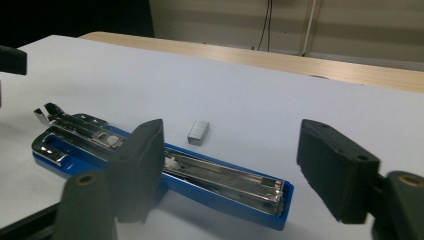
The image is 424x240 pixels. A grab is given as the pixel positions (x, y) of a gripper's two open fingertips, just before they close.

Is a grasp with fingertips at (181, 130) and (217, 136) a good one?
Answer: Yes

